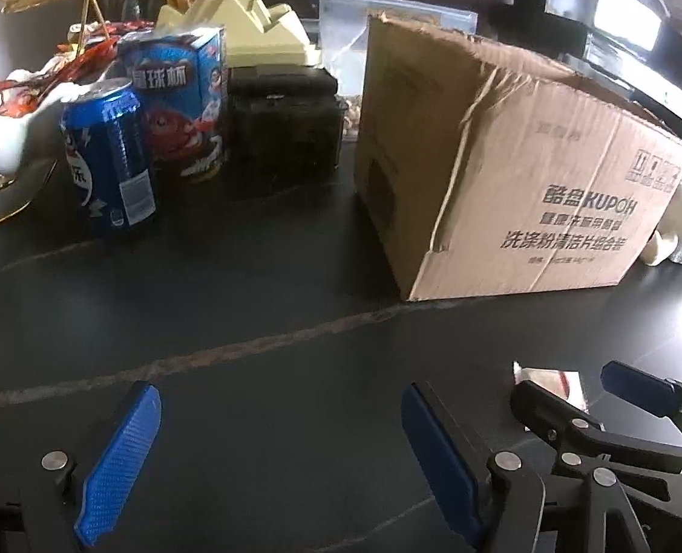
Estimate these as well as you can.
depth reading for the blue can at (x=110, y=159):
204 mm.
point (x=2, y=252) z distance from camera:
220 mm.
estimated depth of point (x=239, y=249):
252 mm.
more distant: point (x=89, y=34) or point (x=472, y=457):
Point (x=89, y=34).
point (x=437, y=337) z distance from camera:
217 mm.
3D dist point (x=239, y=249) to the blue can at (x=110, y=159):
111 mm.
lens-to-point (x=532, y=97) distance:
139 mm.
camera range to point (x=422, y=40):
163 mm.
